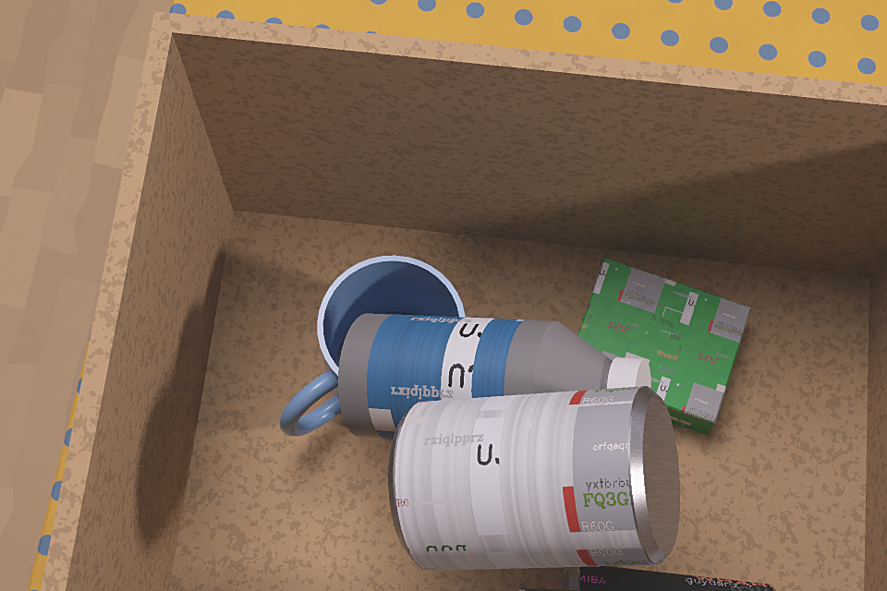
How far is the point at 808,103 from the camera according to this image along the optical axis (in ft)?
2.181

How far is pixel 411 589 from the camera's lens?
0.802m

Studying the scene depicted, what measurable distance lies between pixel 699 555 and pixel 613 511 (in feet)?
0.822

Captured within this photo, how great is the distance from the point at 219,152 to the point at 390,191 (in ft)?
0.320

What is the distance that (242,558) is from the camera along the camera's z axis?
80.6 centimetres

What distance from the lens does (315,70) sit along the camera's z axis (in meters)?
0.688

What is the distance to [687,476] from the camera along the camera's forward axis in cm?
82.3

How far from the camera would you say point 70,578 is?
59.2 cm

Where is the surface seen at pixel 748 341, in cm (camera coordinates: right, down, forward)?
(17.8, 2.7, 84.9)

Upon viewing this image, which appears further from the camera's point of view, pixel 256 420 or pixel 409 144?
pixel 256 420

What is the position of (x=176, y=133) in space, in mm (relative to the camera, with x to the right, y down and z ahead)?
(-128, -78, 699)

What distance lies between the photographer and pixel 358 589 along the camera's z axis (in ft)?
2.629

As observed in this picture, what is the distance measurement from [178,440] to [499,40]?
325mm

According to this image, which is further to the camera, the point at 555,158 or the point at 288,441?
the point at 288,441

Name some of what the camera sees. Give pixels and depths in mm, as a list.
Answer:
- bottle (463, 365): 667 mm

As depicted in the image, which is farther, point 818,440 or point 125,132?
point 125,132

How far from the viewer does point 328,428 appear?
32.69 inches

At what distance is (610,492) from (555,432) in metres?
0.034
